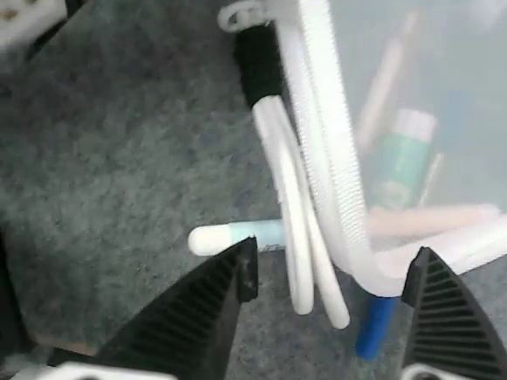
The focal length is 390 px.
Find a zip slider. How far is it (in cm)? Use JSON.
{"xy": [247, 13], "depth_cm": 17.0}
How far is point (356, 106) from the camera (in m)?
0.187
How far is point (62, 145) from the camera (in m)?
0.167
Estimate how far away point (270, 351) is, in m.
0.196
